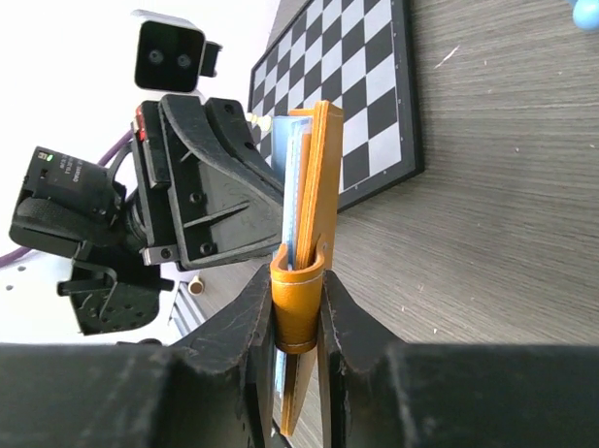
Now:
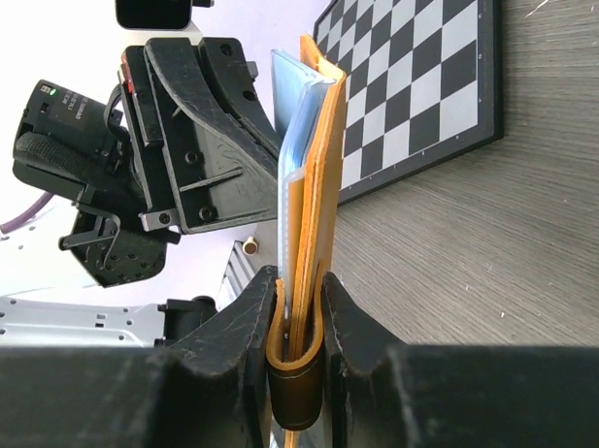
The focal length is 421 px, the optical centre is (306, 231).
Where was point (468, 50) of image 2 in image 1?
[389, 96]
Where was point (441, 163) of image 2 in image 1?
[373, 196]
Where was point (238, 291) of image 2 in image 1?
[185, 332]
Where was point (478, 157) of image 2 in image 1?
[404, 189]
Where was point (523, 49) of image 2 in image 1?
[435, 95]
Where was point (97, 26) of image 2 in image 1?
[31, 72]
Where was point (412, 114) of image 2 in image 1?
[344, 153]
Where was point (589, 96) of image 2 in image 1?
[490, 134]
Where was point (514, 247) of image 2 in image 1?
[440, 268]
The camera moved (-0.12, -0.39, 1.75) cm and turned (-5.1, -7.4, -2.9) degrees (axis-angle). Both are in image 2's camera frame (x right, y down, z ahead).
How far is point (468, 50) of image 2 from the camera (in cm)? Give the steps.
Same point in image 1: (389, 96)
Lens distortion: small
Corrected for the turn = (389, 96) rotated by (5.1, 7.4, 2.9) degrees = (460, 54)
Disparity in x = 460 - 468 = -8 px, too small to triangulate
Depth by eye ~ 31.2 cm
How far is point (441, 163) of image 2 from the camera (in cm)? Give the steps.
Same point in image 1: (373, 196)
Lens distortion: small
Corrected for the turn = (373, 196) rotated by (5.1, 7.4, 2.9) degrees = (434, 161)
Disparity in x = 434 - 441 = -7 px, too small to triangulate
Depth by eye ~ 32.8 cm
